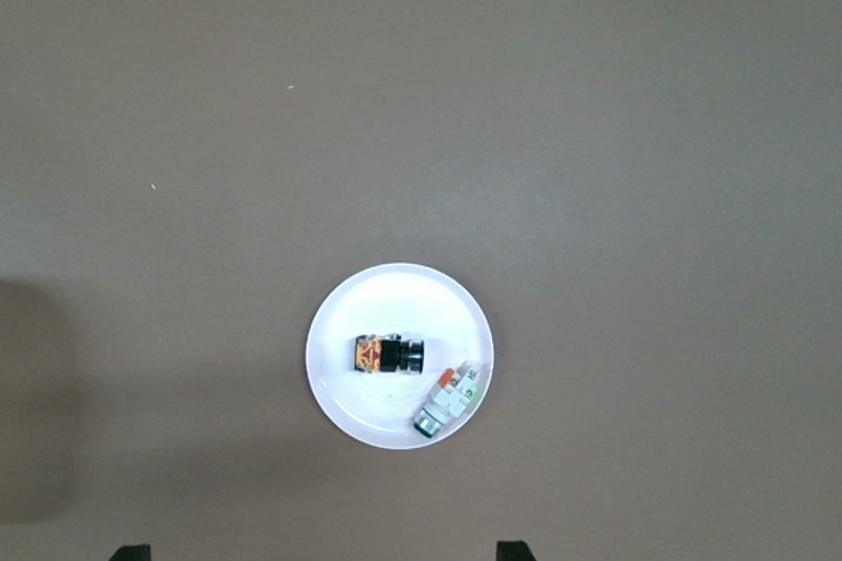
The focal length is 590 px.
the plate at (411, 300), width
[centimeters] I'd say 18.5 cm.
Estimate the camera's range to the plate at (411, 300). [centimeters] Estimated at 58.0 cm.
